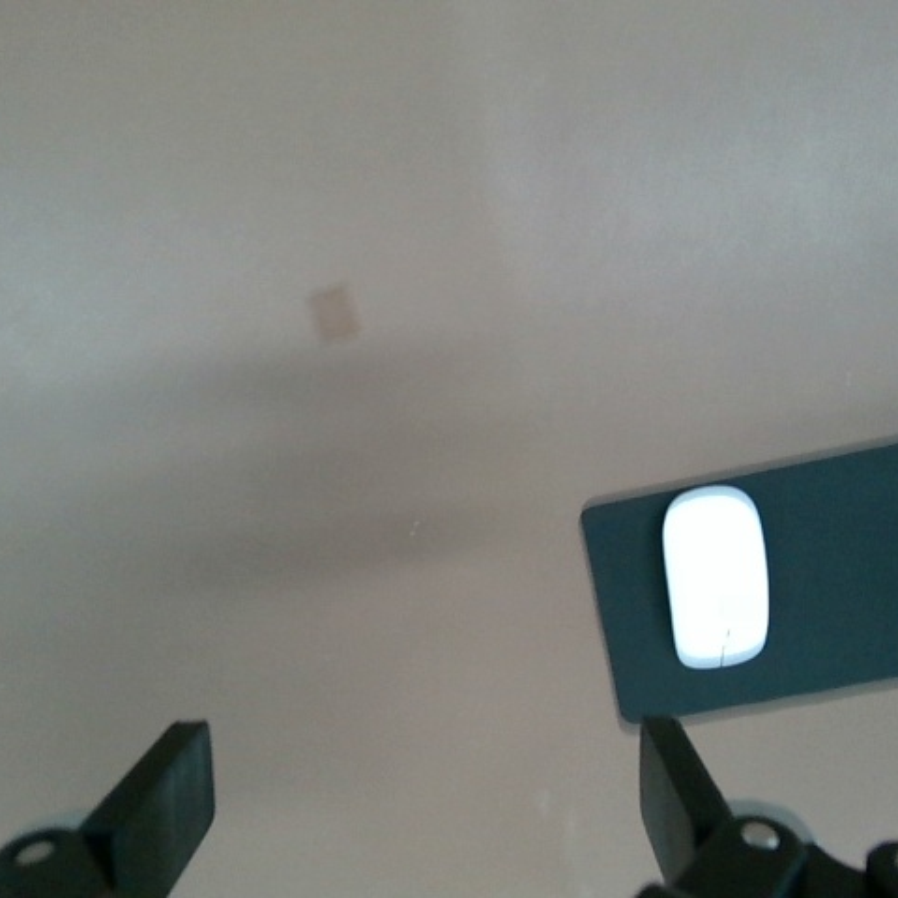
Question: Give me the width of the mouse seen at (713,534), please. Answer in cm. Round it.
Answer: Something like 6 cm.

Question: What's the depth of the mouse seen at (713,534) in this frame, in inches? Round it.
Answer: Close to 17 in.

